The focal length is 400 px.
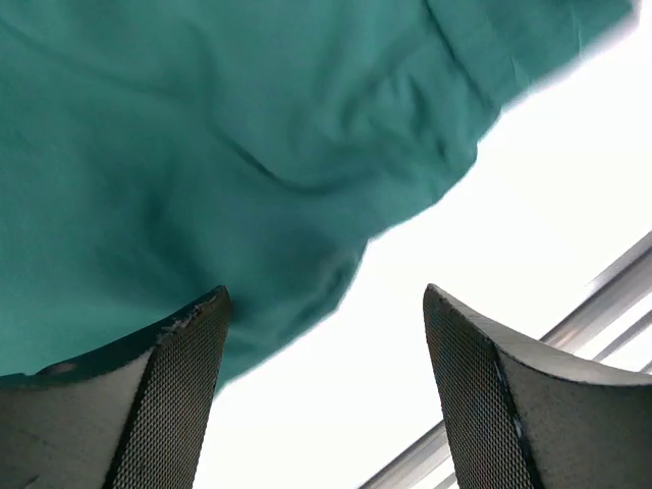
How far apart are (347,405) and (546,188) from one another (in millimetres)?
156

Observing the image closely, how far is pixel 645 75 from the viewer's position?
196 millimetres

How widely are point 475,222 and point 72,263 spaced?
0.619 feet

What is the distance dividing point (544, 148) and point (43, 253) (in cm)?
23.7

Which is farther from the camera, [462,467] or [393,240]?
[393,240]

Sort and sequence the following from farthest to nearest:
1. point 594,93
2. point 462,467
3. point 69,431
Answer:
point 594,93 > point 462,467 > point 69,431

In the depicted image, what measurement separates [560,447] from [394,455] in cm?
18.4

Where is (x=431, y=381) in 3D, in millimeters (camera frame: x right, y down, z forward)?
(60, 70, 218)

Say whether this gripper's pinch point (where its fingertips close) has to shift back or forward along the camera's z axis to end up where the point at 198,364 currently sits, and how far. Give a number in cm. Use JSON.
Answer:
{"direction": "back", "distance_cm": 3.4}

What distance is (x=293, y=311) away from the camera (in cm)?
18.7

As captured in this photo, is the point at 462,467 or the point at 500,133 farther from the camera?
the point at 500,133

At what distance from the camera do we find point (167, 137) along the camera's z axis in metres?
0.162

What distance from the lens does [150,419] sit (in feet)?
0.281

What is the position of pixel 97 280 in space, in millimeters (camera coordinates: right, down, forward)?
(-96, 11, 169)

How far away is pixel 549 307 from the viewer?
22.1 cm

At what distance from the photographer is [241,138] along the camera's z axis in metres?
0.164

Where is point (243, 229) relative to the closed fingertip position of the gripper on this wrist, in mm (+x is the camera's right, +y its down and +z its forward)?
(-33, -29, 23)

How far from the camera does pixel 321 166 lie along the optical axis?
0.171 meters

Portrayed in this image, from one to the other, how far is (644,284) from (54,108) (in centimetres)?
31.0

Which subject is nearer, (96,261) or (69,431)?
(69,431)

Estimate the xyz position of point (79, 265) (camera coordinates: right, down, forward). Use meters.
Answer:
(-0.103, 0.004, 0.167)

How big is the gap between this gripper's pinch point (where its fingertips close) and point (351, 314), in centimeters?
5.7

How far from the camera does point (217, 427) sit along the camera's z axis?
8.09 inches

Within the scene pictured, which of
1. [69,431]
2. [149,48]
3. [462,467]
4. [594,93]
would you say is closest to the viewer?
[69,431]

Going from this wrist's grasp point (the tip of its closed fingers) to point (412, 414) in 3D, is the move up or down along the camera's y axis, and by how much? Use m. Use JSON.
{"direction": "down", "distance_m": 0.071}

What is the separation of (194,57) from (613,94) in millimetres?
202

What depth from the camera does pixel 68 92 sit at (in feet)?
0.506
